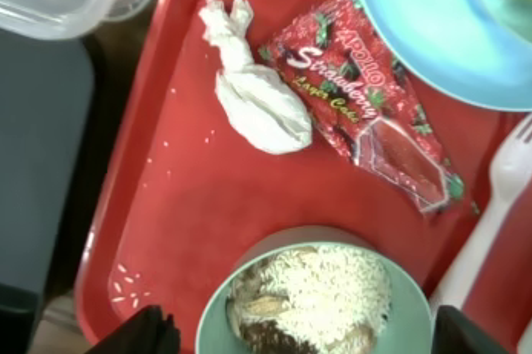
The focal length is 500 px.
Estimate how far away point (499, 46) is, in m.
0.254
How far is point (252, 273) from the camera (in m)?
0.275
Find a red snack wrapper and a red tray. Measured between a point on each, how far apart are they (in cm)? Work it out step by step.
Red snack wrapper: at (328, 55), depth ≈ 25.1 cm
Red tray: at (200, 193), depth ≈ 27.0 cm
Gap across the image ≈ 9.9 cm
Depth gap = 27.0 - 25.1 = 1.9 cm
Total distance = sqrt(gap across the image^2 + depth gap^2) = sqrt(9.9^2 + 1.9^2) = 10.1 cm
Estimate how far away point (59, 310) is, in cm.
28.8
